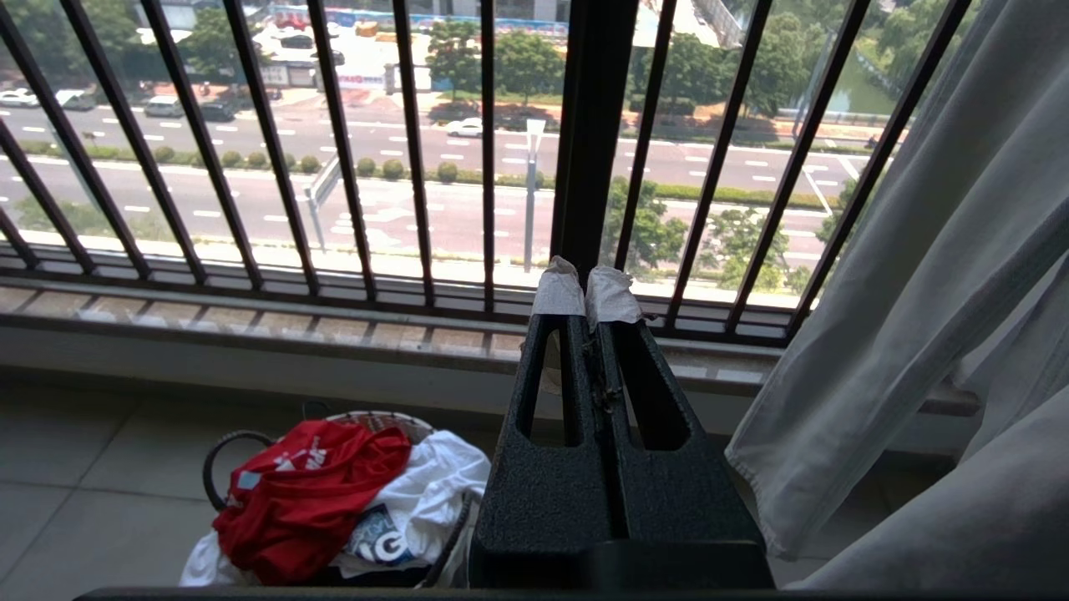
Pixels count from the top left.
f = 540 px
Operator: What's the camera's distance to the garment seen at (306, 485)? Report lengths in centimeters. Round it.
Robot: Approximately 75 cm
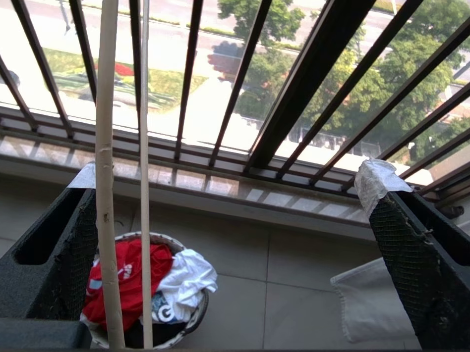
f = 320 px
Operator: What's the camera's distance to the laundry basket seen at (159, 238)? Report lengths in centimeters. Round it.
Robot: Approximately 101 cm
